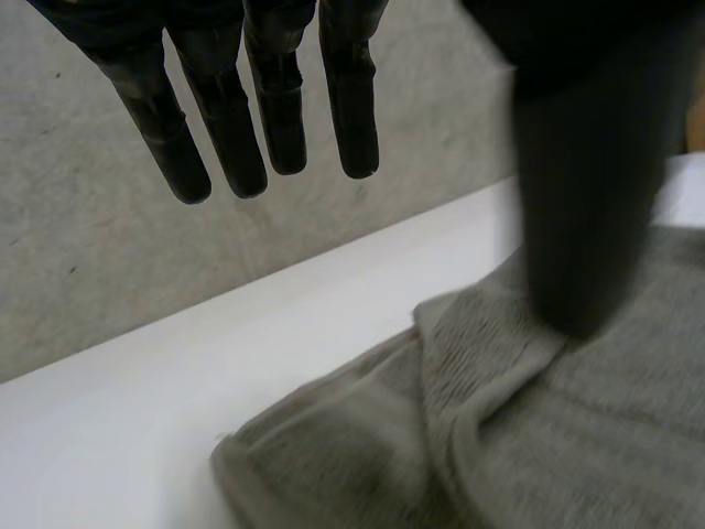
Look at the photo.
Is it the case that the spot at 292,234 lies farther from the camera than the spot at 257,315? Yes
